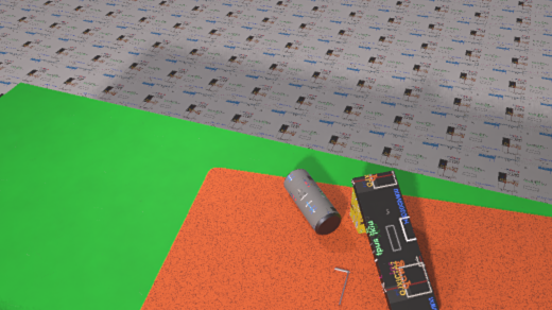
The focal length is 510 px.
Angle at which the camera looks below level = 41°
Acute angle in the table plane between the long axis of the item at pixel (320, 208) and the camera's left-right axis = 65°
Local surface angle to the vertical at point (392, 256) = 65°
